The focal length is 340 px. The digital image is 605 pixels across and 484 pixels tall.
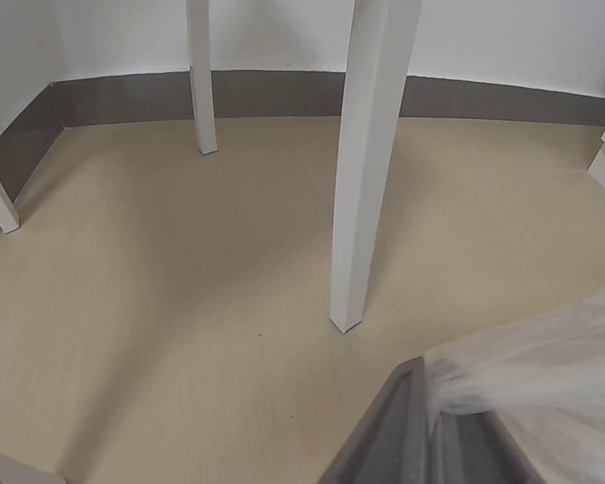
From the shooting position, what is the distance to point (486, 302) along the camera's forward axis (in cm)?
37.3

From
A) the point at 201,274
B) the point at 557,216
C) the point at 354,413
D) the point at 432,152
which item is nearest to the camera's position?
the point at 354,413

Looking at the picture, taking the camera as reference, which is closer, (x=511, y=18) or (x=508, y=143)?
(x=511, y=18)

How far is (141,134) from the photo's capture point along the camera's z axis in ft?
1.981

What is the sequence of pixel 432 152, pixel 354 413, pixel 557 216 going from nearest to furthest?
pixel 354 413 → pixel 557 216 → pixel 432 152

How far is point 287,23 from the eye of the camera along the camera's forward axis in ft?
1.692

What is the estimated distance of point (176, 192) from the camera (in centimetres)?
50.7

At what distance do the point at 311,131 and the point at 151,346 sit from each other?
43.1cm

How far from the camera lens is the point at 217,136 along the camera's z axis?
598mm

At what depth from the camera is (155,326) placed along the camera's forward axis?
37.5 cm

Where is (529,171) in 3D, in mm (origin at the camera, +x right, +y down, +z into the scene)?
(425, -128, 540)

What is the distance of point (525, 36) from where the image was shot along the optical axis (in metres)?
0.507

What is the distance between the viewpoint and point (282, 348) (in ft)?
1.169

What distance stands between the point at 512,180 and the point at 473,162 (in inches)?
3.15

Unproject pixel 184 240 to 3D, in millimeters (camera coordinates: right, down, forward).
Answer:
(-150, 0, 450)

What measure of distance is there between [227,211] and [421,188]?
291 millimetres

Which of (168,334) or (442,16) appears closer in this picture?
(168,334)

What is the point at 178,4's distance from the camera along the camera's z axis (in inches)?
19.11

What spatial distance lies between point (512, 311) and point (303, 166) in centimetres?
37.4

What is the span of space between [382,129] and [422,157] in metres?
0.416

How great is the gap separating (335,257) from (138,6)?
0.525 meters

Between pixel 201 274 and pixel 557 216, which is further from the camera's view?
pixel 557 216

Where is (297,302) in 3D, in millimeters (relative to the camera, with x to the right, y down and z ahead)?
(-6, 66, 389)
